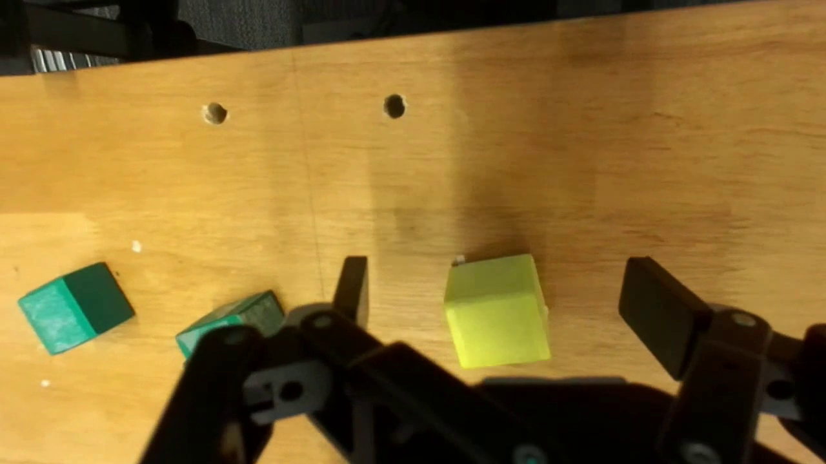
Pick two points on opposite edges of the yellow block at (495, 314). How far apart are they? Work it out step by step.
True size ≈ 4.1 cm
Edges: (488, 259), (503, 364)
Size in the image = √((503 - 488)² + (364 - 259)²) = 106 px
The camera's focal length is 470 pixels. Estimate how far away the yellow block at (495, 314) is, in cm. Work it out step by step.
Depth = focal length × true size / size in the image = 470 × 4.1 / 106 = 18.2 cm
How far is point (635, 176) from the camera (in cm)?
17.6
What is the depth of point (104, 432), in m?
0.276
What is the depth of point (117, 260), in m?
0.241
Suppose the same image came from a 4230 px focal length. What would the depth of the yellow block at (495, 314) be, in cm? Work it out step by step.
Depth = focal length × true size / size in the image = 4230 × 4.1 / 106 = 163.6 cm
